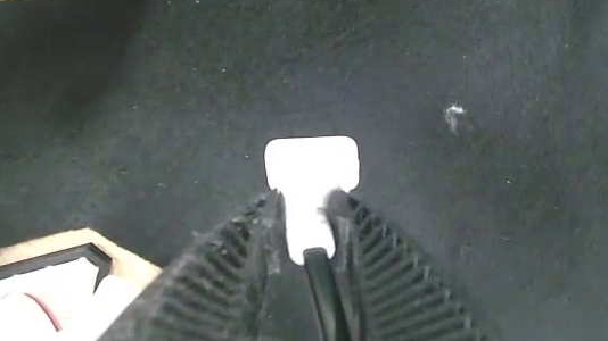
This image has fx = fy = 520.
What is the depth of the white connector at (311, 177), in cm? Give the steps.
Real span ≈ 2.9 cm
Endpoints: (310, 138), (315, 247)
Apparent span = sqrt((315 - 310)^2 + (247 - 138)^2) = 109 px
Depth = focal length * real span / apparent span = 520 * 2.9 / 109 = 13.8 cm
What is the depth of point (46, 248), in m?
0.236
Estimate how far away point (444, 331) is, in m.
0.086
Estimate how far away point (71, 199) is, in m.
0.232
